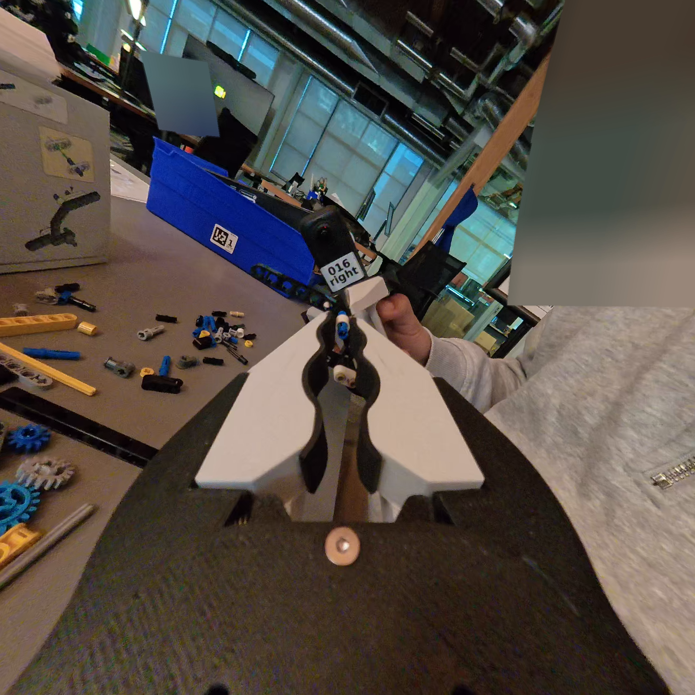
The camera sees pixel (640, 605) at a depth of 135 millimetres.
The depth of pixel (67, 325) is 195 millimetres.
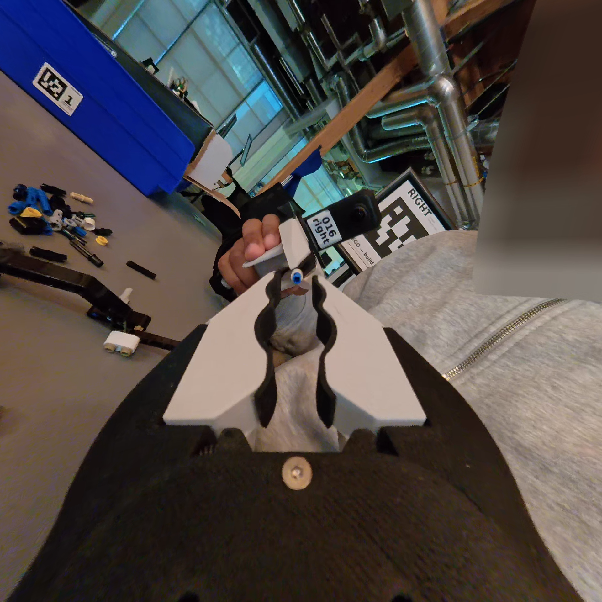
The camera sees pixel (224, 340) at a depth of 88 millimetres.
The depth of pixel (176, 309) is 227 millimetres.
